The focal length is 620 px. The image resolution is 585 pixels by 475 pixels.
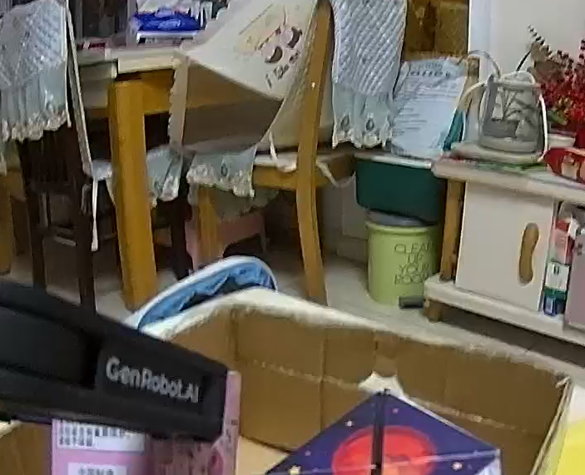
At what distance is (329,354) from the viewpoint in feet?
1.09

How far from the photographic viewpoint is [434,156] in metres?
1.53

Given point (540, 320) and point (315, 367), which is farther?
point (540, 320)

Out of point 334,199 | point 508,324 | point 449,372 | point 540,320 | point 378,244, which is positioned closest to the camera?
point 449,372

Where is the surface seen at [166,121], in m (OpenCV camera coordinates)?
(-0.349, -0.320, 1.647)

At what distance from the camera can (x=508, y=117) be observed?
1394mm

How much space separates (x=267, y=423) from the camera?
1.196ft

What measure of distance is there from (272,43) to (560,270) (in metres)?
0.83

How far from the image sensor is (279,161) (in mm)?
1551

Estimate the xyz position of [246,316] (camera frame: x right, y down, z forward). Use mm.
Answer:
(-27, 46, 363)

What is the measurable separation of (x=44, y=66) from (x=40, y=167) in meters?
0.36

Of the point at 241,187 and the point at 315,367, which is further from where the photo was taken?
the point at 241,187

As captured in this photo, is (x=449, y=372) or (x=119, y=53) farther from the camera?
(x=119, y=53)

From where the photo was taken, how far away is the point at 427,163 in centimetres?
149.4

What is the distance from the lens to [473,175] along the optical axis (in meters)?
1.35

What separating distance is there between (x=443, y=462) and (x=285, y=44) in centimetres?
139.5

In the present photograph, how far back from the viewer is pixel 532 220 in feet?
4.20

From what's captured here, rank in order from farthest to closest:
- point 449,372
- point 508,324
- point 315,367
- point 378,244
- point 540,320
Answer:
point 378,244, point 508,324, point 540,320, point 315,367, point 449,372

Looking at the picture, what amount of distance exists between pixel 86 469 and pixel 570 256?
1.25 m

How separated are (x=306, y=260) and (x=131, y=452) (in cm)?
141.4

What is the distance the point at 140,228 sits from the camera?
1554 mm

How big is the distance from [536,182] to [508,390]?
106.7cm

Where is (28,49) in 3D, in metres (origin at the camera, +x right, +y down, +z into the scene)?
(-0.630, -0.458, 1.320)
